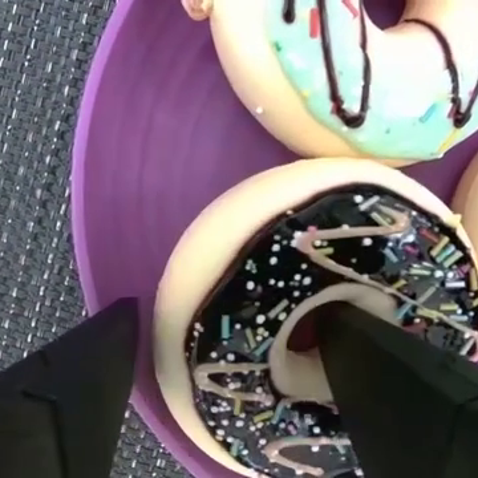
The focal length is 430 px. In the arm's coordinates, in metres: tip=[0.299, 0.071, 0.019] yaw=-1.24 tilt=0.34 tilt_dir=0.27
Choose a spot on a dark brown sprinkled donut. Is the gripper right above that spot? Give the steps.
Dark brown sprinkled donut: at (222, 286)
Spot straight below the gripper: (231, 318)
Gap right in the picture ≈ -0.005 m
Gap up in the picture ≈ 0.011 m
Picture right, in the arm's axes = (cos(yaw), sin(yaw)) = (cos(-1.24), sin(-1.24)) = (0.325, -0.946)
Picture up, in the arm's axes = (-sin(yaw), cos(yaw)) = (0.946, 0.325)
Move = gap right × picture right + gap up × picture up = -0.005 × (0.325, -0.946) + 0.011 × (0.946, 0.325) = (0.009, 0.008) m
New position = tip + move = (0.299, 0.071) + (0.009, 0.008) = (0.308, 0.079) m
Length of the move = √(0.009² + 0.008²) = 0.012 m
Lined up (within 0.02 m)? 0.012 < 0.02, so yes
